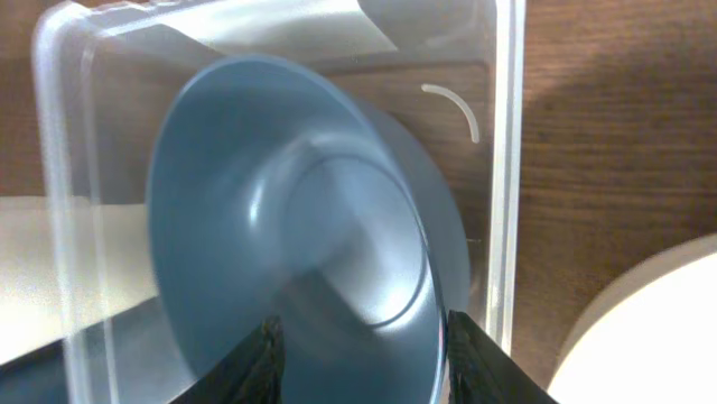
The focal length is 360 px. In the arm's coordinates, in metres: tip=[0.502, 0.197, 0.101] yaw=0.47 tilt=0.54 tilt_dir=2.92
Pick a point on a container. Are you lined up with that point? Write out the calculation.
Container: at (409, 52)
Going straight down, the gripper lands at: (441, 250)
Gap right in the picture: about -0.017 m
Gap up in the picture: about 0.101 m
Picture right, in the arm's axes = (cos(yaw), sin(yaw)) = (cos(0.47), sin(0.47)) = (0.892, 0.453)
Picture up, in the arm's axes = (-sin(yaw), cos(yaw)) = (-0.453, 0.892)
Move = gap right * picture right + gap up * picture up = -0.017 * (0.892, 0.453) + 0.101 * (-0.453, 0.892) = (-0.061, 0.082) m
New position = tip + move = (0.502, 0.197) + (-0.061, 0.082) = (0.441, 0.279) m
Distance to move = sqrt((-0.061)^2 + 0.082^2) = 0.102 m
Lined up (within 0.02 m)? 0.102 >= 0.02, so no
